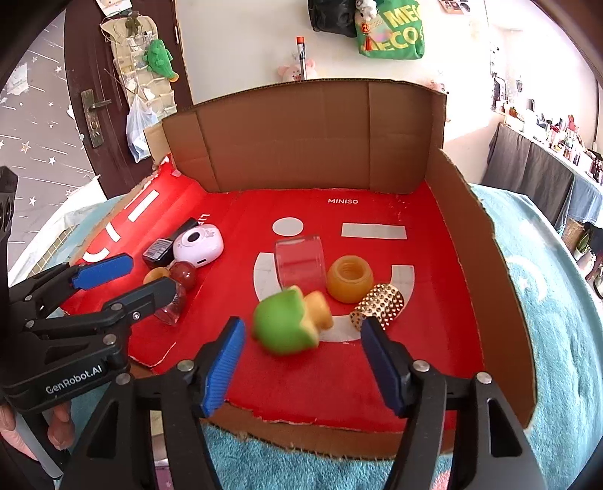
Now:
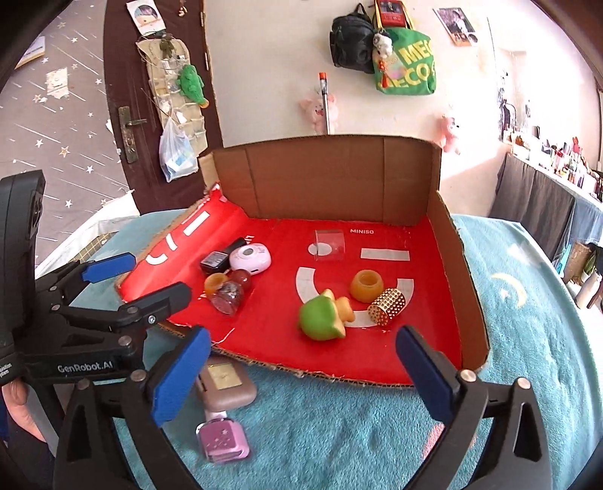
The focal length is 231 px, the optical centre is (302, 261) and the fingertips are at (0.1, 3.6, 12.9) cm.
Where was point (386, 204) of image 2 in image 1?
[374, 166]
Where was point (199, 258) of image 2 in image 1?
[143, 248]
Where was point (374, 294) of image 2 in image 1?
[359, 292]
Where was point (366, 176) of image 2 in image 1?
[347, 133]
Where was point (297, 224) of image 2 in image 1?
[262, 196]
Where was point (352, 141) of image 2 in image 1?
[327, 89]
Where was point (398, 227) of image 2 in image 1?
[389, 195]
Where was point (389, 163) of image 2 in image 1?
[376, 115]
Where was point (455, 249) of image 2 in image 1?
[477, 225]
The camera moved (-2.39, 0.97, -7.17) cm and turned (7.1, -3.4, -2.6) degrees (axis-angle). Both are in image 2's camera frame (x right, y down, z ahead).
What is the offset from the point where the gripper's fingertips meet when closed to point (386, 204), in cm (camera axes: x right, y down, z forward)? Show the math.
Same point in image 1: (374, 166)
Lens distortion: small
Without the rotation = (374, 166) rotated by (-7.1, 3.4, 2.6) degrees = (390, 200)
Shift in x = 390 - 386 = 4 px, too small to triangulate
Depth by eye ≈ 32.0 cm
Right of the camera ≈ 12.6 cm
Down from the camera ≈ -8.6 cm
From the fingertips = (right, down, depth) - fingertips = (12.6, -8.6, 32.0) - (0.1, 3.6, 12.9) = (12.5, -12.2, 19.1) cm
Would closing now pinch that exact spot? no
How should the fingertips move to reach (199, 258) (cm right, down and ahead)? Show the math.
Same point in image 1: (143, 248)
Lens distortion: too large to triangulate
Depth by eye ≈ 30.9 cm
Right of the camera ≈ -14.8 cm
Down from the camera ≈ -0.5 cm
From the fingertips = (right, down, depth) - fingertips = (-14.8, -0.5, 30.9) - (0.1, 3.6, 12.9) = (-14.9, -4.1, 18.0) cm
Would closing now pinch that exact spot? no
